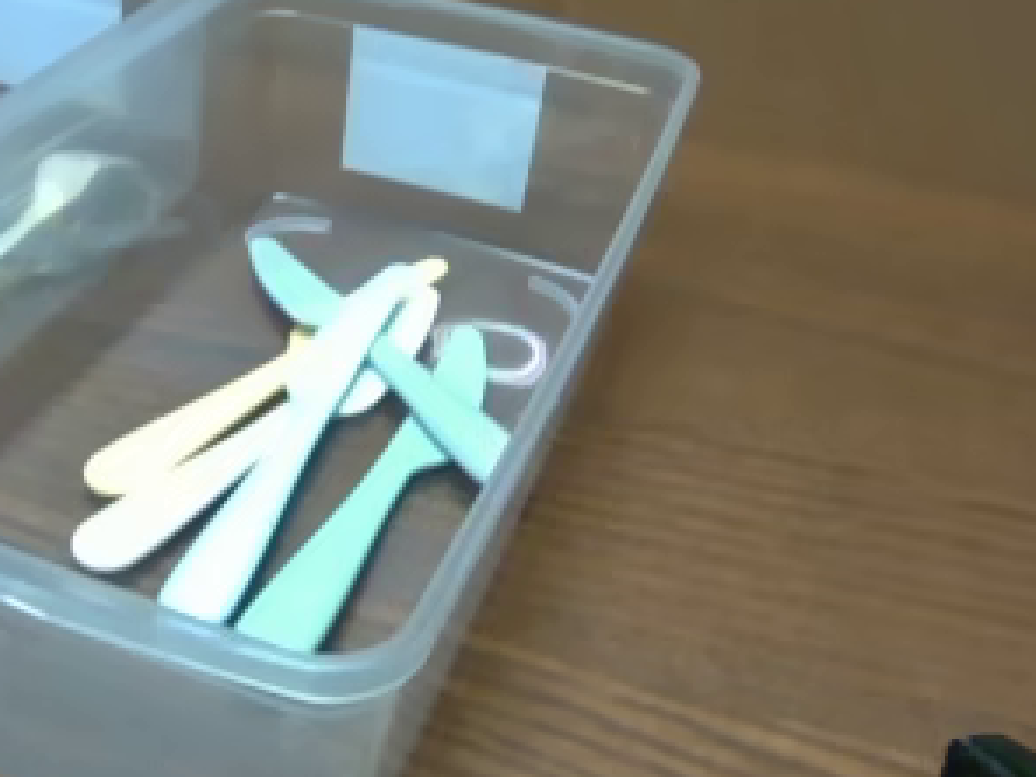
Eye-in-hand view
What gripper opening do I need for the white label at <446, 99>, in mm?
79 millimeters
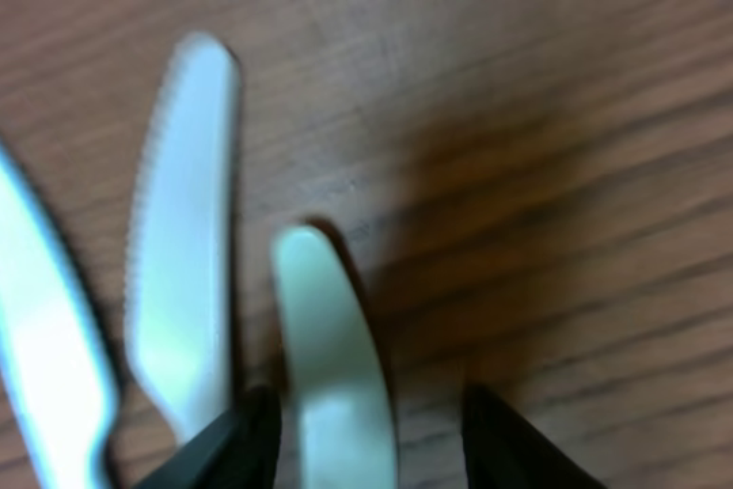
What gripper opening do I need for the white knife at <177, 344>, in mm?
23 millimeters
